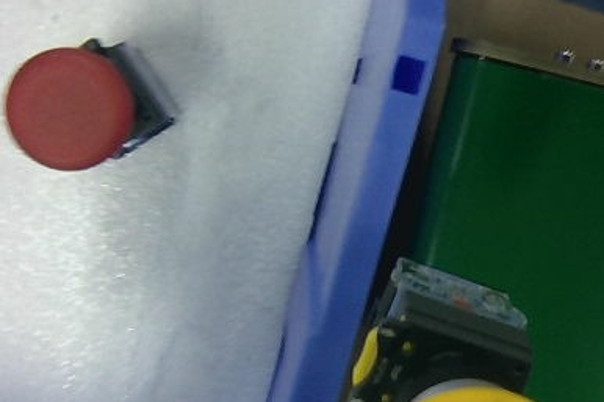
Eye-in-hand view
Question: Split the photo with one vertical cut so the yellow button at (x=363, y=365) and the red button at (x=72, y=110) land in different parts: is the yellow button at (x=363, y=365) in the left or right part?
Answer: right

Question: If a flashlight at the red button at (x=72, y=110) were aimed straight at the yellow button at (x=363, y=365), which way across the photo would its beam point, right or left?
Answer: right

Question: Cropping away the upper part of the picture bit by bit, which of the red button at (x=72, y=110) or the yellow button at (x=363, y=365) is the last to remain?
Answer: the yellow button

Question: With a gradient filter shading the lower part of the frame, which of the red button at (x=72, y=110) or the yellow button at (x=363, y=365) receives heavier shading?
Answer: the yellow button

